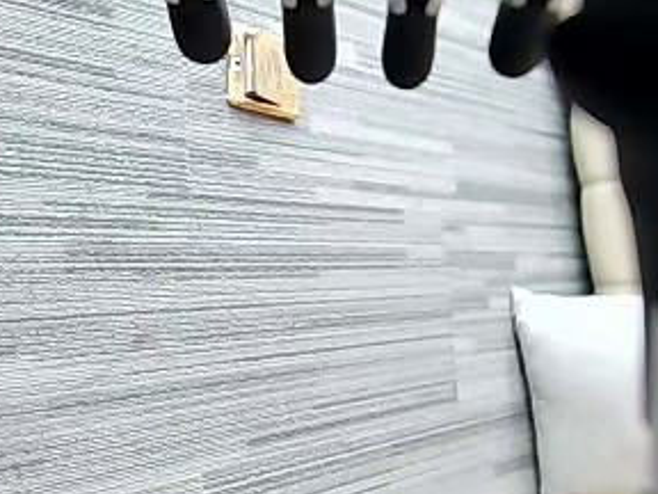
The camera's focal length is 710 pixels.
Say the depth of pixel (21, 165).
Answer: 682 millimeters
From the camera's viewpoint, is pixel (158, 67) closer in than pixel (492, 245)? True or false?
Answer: true
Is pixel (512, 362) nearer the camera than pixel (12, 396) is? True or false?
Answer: false
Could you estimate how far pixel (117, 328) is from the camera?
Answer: 729 millimeters
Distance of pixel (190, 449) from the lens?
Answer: 773 millimeters
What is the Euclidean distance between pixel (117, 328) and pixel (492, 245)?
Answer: 606 millimeters
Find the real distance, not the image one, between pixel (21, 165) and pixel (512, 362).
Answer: 761 millimeters
